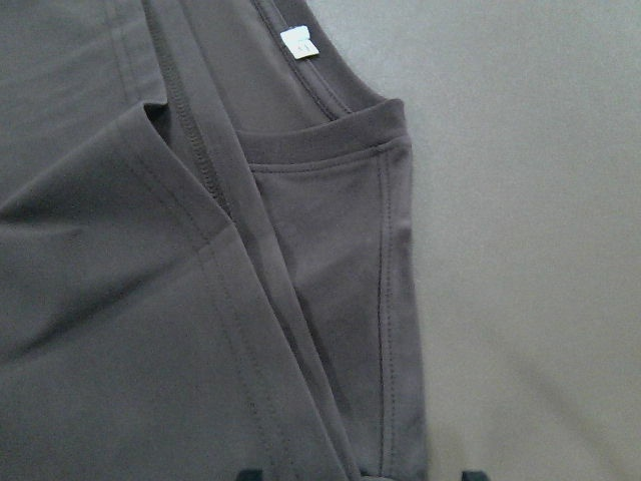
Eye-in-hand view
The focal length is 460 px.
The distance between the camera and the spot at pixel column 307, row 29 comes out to 229 millimeters.
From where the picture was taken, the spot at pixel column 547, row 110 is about 202 millimeters away.
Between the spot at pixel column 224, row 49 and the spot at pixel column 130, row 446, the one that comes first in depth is the spot at pixel column 130, row 446.
